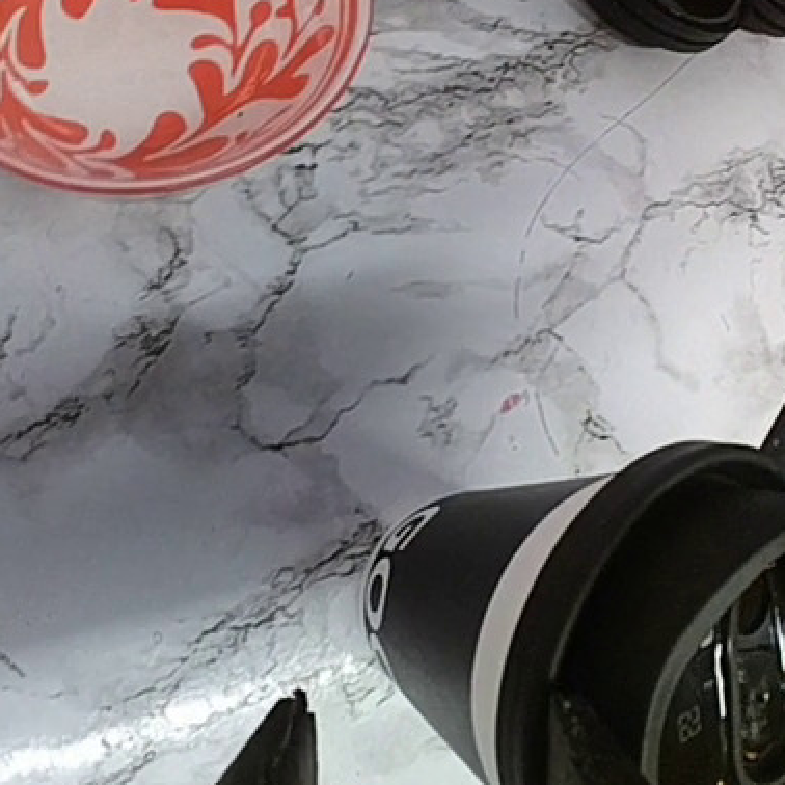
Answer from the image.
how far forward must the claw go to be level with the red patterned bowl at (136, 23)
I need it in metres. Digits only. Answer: 0.141
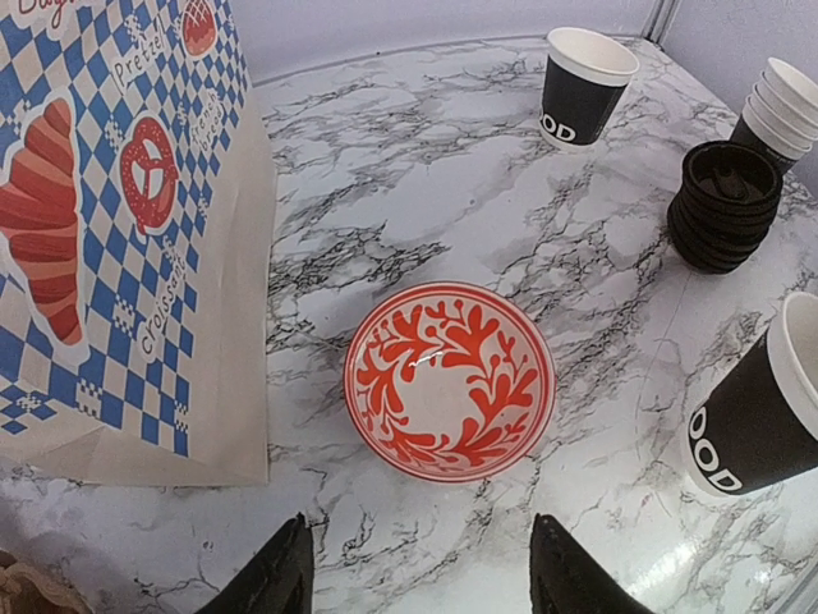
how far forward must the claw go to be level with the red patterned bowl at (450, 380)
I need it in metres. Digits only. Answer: 0.168
